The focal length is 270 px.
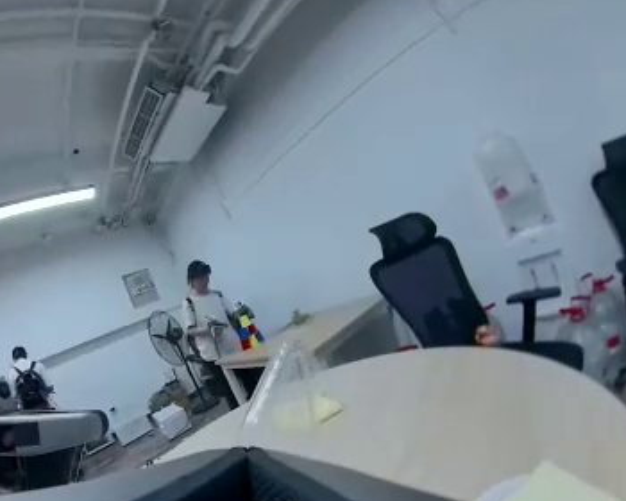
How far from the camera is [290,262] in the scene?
2587mm

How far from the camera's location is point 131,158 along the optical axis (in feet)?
7.97

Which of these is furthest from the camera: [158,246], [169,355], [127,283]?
[158,246]

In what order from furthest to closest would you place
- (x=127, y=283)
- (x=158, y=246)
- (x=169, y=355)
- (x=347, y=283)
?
(x=158, y=246)
(x=127, y=283)
(x=169, y=355)
(x=347, y=283)

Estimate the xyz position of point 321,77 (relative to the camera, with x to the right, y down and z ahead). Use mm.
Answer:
(111, -1344, 2082)

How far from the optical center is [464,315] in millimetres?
1151

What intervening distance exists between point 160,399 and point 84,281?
2130 millimetres

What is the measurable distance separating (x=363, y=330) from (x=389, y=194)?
0.97 meters

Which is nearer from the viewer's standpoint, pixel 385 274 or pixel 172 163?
pixel 385 274

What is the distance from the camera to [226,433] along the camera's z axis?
1.965ft

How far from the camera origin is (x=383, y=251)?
117.9 cm

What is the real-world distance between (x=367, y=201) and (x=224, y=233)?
1.81m

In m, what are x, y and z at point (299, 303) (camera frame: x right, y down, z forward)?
(-0.120, 0.500, 2.591)

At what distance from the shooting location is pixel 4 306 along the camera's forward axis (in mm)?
2128

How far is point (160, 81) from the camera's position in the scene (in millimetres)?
2004

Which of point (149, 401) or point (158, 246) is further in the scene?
point (158, 246)

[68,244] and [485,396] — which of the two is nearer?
[485,396]

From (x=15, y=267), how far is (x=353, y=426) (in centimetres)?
459.4

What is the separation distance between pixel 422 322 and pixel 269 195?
6.388ft

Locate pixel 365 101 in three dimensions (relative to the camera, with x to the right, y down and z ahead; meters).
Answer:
(0.394, -1.048, 1.923)

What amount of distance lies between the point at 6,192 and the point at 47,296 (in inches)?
61.45

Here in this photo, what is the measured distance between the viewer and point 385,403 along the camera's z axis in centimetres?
52.9

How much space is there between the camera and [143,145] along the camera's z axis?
2.38 meters
